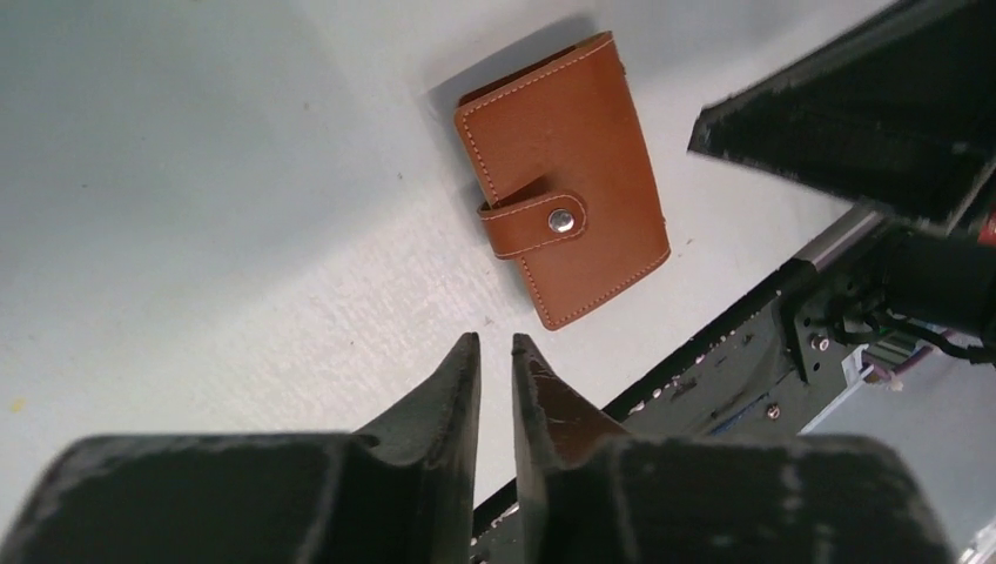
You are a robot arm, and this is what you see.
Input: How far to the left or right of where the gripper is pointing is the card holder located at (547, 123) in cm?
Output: 2.0 cm to the right
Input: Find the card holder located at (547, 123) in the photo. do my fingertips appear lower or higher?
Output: lower
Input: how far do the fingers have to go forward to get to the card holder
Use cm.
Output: about 9.1 cm
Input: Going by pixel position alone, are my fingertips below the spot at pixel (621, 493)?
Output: no
